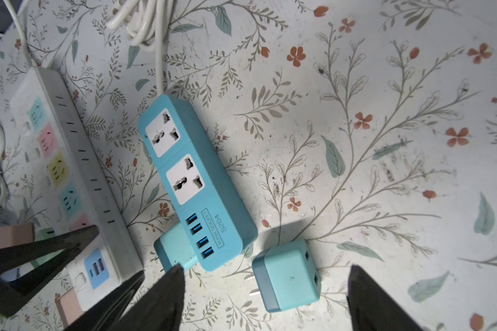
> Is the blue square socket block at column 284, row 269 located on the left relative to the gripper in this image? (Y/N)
N.
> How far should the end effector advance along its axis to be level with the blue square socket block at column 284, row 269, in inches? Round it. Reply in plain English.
The fingertips would draw level with the blue square socket block at column 284, row 269 after a forward move of 2 in.
